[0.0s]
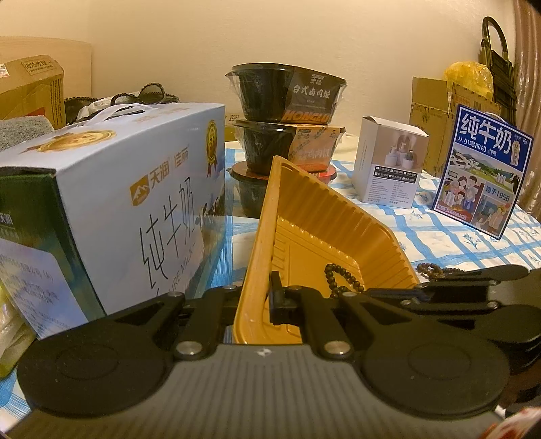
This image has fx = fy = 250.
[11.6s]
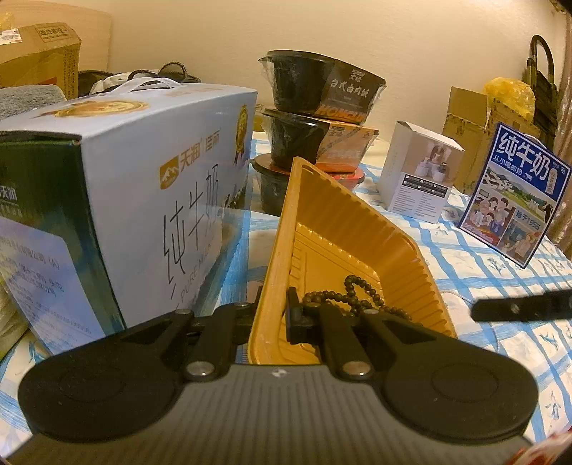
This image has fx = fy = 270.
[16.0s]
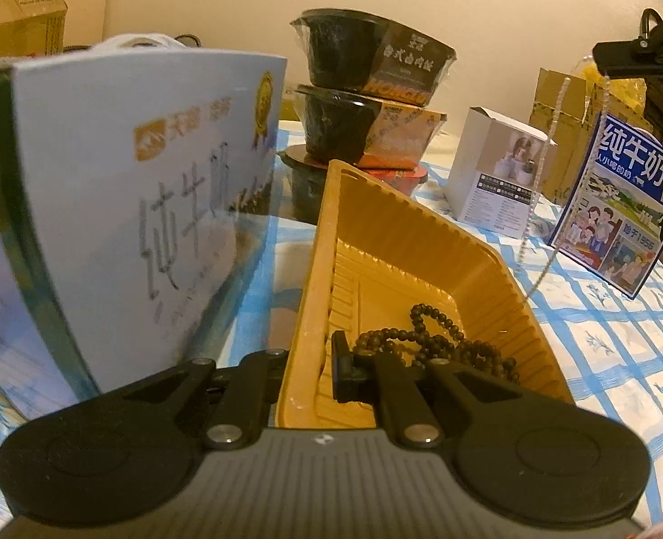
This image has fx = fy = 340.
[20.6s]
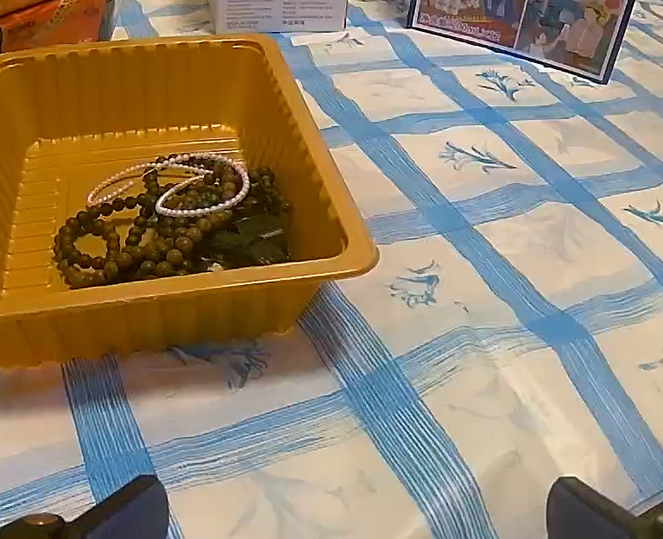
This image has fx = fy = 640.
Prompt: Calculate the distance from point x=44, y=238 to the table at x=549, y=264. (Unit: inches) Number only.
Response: 12.4

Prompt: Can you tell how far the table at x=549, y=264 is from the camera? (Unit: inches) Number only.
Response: 15.3

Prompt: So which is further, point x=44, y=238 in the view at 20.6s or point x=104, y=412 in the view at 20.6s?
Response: point x=44, y=238 in the view at 20.6s

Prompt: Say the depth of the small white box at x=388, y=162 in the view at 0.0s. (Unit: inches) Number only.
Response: 19.7

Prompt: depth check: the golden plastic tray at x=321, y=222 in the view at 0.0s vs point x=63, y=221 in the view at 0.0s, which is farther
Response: golden plastic tray at x=321, y=222 in the view at 0.0s

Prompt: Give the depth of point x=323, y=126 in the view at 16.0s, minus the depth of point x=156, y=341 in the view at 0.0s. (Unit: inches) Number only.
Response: 11.5

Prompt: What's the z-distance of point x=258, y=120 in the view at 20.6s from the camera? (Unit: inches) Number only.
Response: 17.1

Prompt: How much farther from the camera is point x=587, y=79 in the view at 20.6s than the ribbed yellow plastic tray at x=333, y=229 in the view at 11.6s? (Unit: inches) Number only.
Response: 11.7

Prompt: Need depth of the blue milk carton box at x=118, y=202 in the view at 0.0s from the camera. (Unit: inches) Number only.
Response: 3.9

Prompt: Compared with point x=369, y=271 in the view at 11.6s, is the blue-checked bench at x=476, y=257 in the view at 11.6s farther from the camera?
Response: Yes

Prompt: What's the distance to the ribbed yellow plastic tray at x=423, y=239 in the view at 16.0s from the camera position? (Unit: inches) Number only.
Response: 13.2

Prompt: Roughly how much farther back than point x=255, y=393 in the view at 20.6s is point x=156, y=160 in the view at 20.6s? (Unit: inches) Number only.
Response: 5.6

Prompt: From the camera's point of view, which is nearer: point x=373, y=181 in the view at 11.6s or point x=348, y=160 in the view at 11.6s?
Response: point x=348, y=160 in the view at 11.6s

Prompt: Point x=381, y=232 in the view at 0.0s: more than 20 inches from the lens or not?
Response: No

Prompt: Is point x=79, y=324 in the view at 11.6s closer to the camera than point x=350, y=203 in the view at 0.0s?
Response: Yes

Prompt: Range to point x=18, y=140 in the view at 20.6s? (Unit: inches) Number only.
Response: 16.7

